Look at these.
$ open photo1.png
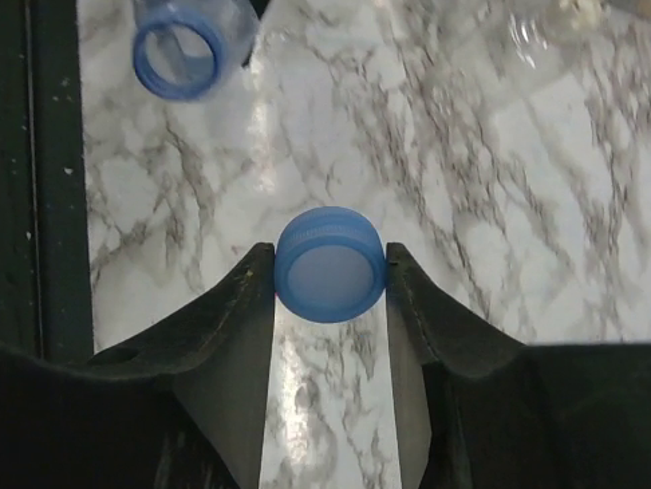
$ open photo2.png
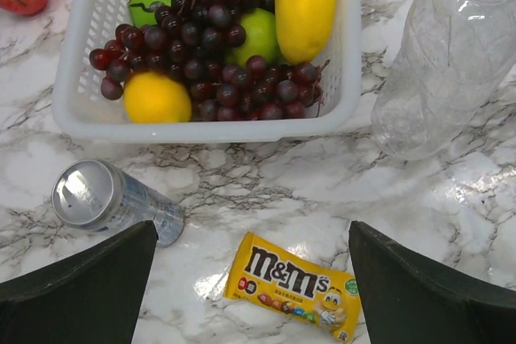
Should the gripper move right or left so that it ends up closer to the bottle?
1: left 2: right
2: right
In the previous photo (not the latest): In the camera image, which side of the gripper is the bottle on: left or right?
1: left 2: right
1: left
